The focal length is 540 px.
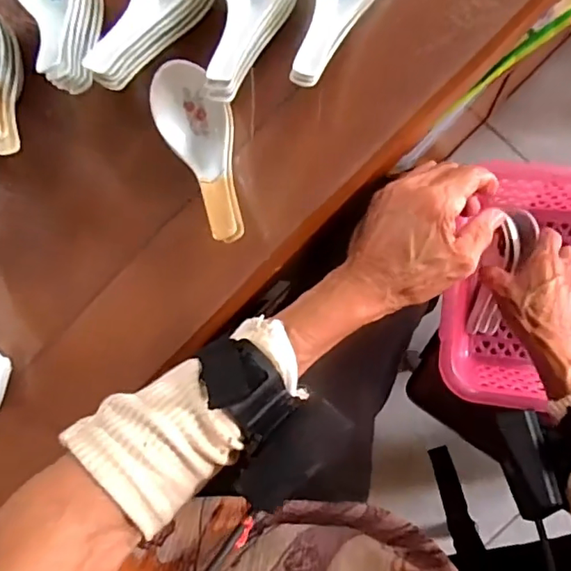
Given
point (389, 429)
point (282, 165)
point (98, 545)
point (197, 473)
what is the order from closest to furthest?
point (98, 545), point (197, 473), point (282, 165), point (389, 429)

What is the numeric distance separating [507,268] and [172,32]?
0.362 m

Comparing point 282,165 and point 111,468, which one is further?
point 282,165

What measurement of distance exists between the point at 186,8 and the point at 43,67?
3.75 inches

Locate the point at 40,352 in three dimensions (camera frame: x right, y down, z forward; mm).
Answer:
(-176, 48, 406)

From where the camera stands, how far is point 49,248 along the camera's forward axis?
0.402 metres

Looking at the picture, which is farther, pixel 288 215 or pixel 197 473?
pixel 288 215

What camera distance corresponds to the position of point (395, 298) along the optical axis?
0.333 m

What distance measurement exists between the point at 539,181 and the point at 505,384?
11.80 inches

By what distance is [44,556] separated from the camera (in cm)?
25.3

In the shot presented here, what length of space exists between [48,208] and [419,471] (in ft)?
2.219

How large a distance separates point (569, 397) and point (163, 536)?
12.21 inches

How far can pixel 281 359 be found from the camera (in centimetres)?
31.5

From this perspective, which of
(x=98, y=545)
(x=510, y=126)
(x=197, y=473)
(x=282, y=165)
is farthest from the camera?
(x=510, y=126)

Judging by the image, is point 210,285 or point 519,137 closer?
point 210,285

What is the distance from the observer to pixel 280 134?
1.221ft

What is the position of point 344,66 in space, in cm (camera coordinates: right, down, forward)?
(4.2, -15.3, 36.9)

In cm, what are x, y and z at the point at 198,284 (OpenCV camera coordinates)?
(-6.0, -0.2, 38.5)

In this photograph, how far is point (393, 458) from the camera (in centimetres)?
84.4

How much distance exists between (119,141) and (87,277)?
99mm

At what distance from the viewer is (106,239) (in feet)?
1.284

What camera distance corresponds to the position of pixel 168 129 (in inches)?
14.00

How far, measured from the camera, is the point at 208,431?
0.301 meters
